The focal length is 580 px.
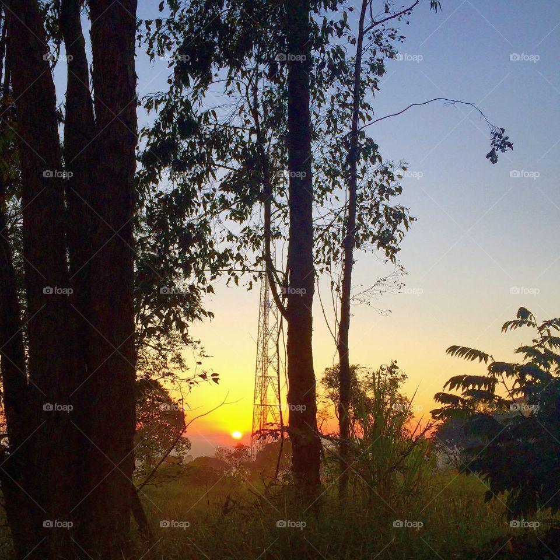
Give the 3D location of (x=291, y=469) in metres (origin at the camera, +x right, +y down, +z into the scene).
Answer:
(0.15, 2.37, 7.21)

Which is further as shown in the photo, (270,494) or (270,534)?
(270,494)

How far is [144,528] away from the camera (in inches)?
247

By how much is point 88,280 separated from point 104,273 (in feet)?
0.68

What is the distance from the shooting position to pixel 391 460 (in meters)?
5.98

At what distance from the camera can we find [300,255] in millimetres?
7836

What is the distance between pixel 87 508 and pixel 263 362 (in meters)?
12.8

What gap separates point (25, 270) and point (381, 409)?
4005mm

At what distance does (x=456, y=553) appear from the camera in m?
5.09

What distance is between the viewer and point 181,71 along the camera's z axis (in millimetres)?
9227

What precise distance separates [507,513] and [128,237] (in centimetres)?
491

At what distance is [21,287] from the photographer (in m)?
11.9

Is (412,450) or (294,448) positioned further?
(294,448)

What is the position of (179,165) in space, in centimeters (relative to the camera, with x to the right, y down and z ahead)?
(-159, -180, 911)

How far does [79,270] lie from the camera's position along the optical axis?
19.9ft

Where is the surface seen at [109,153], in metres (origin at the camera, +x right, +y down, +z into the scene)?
(-1.80, -1.34, 6.12)

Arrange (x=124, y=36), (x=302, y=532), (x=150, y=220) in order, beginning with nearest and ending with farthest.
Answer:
1. (x=302, y=532)
2. (x=124, y=36)
3. (x=150, y=220)

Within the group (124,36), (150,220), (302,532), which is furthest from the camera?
(150,220)

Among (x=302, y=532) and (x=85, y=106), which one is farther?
(x=85, y=106)

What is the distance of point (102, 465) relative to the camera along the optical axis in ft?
18.6

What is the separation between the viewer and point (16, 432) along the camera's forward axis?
5918mm

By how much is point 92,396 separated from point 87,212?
1909mm

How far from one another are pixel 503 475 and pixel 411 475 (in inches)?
35.9
